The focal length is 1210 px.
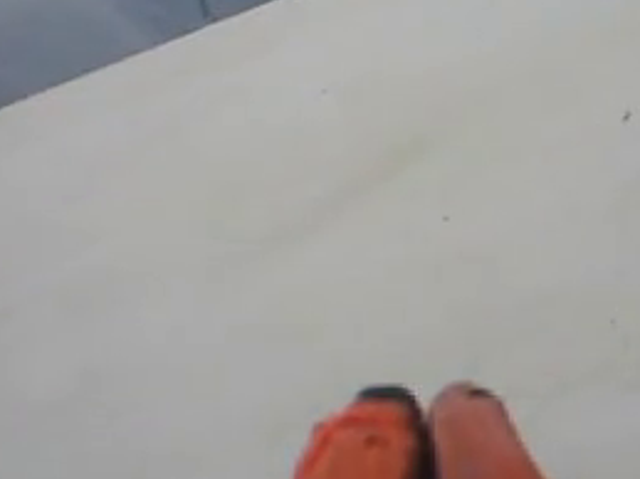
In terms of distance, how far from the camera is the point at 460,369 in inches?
16.13

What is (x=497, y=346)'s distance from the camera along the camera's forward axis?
0.409 m

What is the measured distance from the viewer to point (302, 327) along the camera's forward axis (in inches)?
18.08

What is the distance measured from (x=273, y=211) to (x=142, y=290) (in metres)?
0.064

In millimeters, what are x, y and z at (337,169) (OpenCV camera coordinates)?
(8, -31, 531)

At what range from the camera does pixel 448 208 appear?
0.478m

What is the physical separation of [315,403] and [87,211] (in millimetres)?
209

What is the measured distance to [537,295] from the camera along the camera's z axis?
421mm

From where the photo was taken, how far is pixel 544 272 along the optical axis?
427 millimetres

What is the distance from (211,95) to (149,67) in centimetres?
7.1

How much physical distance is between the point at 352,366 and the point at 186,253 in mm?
125

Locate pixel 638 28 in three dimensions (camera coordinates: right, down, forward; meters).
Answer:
(0.140, -0.092, 0.519)

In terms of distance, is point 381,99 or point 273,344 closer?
point 273,344

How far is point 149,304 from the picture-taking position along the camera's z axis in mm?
511

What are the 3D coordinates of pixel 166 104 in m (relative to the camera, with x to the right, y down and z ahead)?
(-0.080, -0.071, 0.642)

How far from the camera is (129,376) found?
1.575 ft

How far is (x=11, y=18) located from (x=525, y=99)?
42.2 centimetres

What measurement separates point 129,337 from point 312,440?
123 millimetres

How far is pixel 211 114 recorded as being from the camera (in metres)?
0.613
